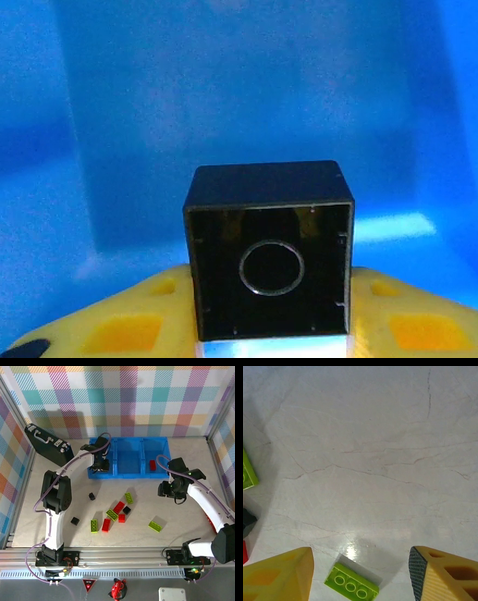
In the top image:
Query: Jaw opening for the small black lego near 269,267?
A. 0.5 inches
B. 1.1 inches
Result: B
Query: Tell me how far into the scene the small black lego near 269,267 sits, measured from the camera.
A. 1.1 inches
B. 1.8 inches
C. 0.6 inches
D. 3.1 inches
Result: D
